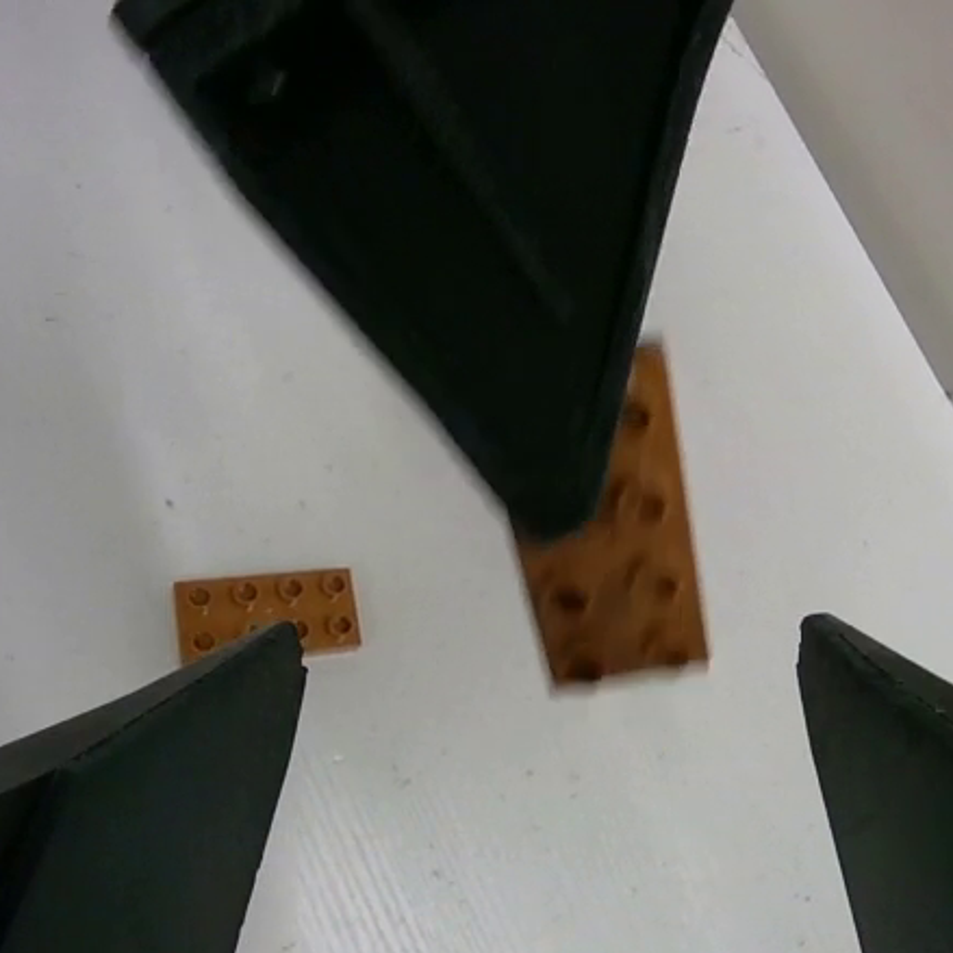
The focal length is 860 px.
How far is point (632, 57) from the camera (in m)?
0.105
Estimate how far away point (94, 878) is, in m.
0.086
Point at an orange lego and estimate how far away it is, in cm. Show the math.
Pixel: (215, 608)
Edges: (176, 623), (355, 609)
Apparent size = √((355 - 176)² + (623 - 609)²) = 180 px
True size ≈ 6.3 cm
Distance = focal length · true size / apparent size = 860 · 6.3 / 180 = 30.1 cm
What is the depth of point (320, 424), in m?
0.359
